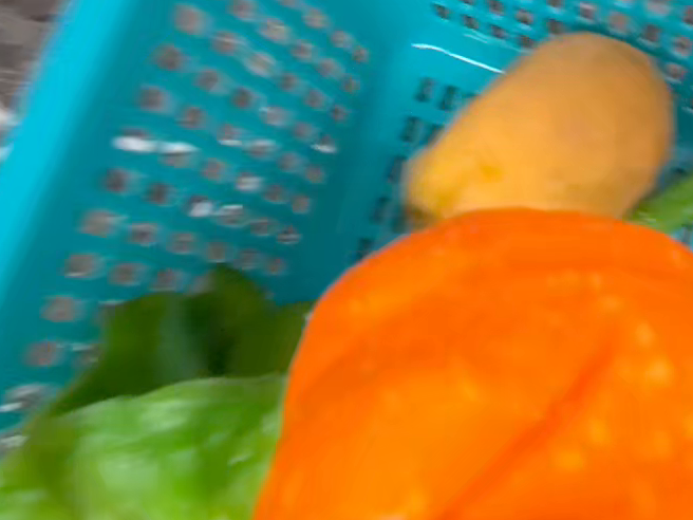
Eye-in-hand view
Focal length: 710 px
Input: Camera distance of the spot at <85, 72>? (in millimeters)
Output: roughly 189 mm
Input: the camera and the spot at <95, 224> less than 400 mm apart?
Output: yes
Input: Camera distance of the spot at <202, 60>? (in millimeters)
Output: roughly 209 mm
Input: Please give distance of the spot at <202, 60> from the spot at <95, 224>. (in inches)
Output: roughly 1.8 in
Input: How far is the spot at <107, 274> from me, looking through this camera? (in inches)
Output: roughly 8.3 in
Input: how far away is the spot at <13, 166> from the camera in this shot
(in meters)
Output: roughly 0.192 m
